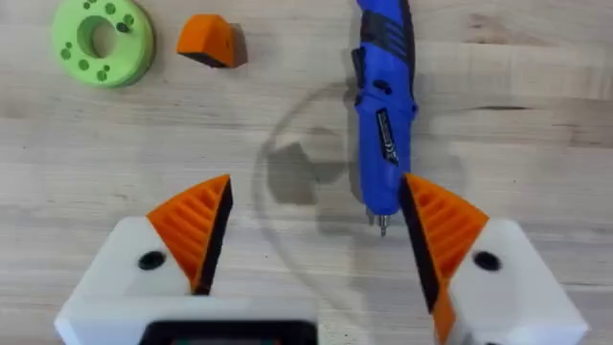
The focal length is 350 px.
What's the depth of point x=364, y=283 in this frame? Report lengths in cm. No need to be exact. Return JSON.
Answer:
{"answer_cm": 37}
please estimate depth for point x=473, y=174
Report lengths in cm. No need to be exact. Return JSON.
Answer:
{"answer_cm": 34}
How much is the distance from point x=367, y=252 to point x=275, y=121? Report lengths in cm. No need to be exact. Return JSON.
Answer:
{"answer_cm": 16}
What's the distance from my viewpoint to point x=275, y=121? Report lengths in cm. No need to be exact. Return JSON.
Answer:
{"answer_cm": 34}
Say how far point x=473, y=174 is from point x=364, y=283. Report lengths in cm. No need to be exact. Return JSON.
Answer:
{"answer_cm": 16}
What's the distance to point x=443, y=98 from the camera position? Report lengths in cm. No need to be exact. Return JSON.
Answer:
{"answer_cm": 34}
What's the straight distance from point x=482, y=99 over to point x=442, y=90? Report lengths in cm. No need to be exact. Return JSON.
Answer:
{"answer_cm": 4}
